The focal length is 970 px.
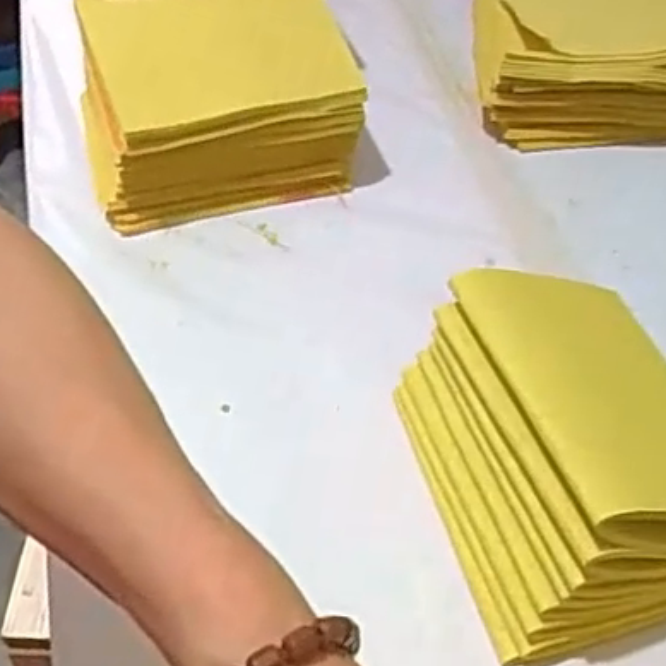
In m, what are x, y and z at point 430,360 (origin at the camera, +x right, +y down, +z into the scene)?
(0.053, 0.015, 0.524)

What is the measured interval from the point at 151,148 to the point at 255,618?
0.399 m

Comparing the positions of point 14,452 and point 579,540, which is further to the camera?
point 579,540

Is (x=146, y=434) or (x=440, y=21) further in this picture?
(x=440, y=21)

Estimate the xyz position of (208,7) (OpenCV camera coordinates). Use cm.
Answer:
(-8.4, -21.8, 64.8)

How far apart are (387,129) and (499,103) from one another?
85 mm

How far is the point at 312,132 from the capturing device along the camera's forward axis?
63.4 cm

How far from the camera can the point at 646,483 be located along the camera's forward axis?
15.80 inches

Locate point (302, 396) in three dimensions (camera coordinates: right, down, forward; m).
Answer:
(-0.018, 0.036, 0.570)

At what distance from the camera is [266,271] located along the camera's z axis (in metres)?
0.621

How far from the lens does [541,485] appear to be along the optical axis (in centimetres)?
42.9

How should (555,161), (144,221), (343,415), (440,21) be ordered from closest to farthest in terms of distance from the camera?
(343,415), (144,221), (555,161), (440,21)

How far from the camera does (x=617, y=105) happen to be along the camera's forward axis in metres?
0.691

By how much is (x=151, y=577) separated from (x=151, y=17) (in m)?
0.477

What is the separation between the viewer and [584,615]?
0.439 m

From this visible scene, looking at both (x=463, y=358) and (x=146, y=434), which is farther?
(x=463, y=358)

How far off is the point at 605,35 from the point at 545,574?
0.464 meters

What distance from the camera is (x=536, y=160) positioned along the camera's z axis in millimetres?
710

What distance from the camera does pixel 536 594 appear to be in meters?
0.435

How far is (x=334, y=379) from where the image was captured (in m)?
0.565

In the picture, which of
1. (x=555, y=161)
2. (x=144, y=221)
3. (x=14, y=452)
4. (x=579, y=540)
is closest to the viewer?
(x=14, y=452)

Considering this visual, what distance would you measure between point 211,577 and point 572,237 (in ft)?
1.470

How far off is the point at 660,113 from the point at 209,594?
0.568 m
